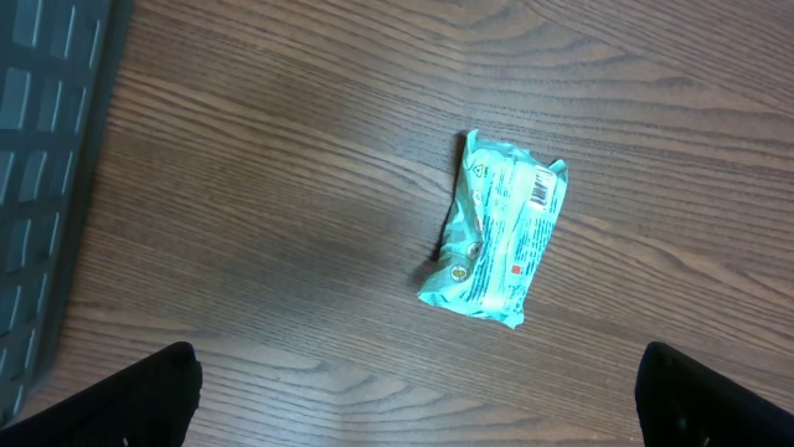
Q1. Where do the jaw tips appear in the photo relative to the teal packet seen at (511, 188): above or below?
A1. Below.

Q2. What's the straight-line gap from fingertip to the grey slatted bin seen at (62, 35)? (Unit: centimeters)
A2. 22.2 centimeters.

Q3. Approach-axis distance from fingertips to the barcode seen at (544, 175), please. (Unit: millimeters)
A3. 190 millimeters.

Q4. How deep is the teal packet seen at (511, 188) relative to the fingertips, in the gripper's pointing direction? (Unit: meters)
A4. 0.182 meters.

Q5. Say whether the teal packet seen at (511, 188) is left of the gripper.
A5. No.

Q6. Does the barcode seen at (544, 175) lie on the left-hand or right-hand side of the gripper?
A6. Right.

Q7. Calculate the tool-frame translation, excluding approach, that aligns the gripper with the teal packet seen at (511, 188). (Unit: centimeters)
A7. 7.5 centimeters right; 2.4 centimeters down.

